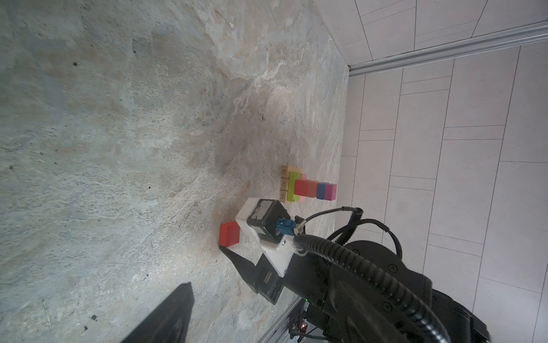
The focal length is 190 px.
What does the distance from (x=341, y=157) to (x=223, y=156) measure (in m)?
0.68

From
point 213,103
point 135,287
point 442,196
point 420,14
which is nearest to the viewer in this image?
point 135,287

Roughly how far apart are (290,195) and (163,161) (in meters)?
0.27

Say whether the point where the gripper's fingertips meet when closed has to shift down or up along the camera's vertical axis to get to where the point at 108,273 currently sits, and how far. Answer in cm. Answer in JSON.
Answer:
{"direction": "down", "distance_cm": 3.0}

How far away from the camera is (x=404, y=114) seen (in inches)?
27.35

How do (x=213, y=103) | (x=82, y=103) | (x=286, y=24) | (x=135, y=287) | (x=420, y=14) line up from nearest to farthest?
(x=82, y=103) → (x=135, y=287) → (x=213, y=103) → (x=286, y=24) → (x=420, y=14)

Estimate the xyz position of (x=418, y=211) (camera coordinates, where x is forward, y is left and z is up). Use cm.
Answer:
(68.3, -55.2, -9.6)

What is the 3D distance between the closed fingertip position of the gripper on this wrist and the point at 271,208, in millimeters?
105

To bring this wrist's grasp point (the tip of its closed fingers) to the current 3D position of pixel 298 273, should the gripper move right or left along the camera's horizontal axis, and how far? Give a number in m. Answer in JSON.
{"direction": "right", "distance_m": 0.041}

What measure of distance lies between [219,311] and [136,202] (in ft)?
0.71

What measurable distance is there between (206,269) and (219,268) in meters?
0.03

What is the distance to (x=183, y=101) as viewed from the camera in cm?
22.5

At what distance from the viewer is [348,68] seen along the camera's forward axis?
0.72 m

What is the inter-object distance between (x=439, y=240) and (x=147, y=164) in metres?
0.87

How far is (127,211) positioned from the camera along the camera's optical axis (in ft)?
0.63

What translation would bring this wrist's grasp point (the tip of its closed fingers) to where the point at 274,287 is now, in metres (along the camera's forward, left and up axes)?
(0.138, -0.013, -0.067)

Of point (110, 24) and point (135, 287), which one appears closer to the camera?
point (110, 24)

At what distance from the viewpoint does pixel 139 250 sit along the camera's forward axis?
8.04 inches

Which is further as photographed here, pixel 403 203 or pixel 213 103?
pixel 403 203

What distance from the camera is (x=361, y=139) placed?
77.9 cm

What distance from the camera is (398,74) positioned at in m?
0.70

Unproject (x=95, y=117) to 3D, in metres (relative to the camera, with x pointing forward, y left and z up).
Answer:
(0.164, 0.145, 0.053)

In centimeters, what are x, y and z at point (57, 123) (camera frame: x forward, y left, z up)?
(14.7, 15.9, 4.3)

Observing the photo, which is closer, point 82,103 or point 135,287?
point 82,103

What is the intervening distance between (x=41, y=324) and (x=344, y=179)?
2.821 ft

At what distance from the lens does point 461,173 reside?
61.5cm

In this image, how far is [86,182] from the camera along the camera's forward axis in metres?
0.16
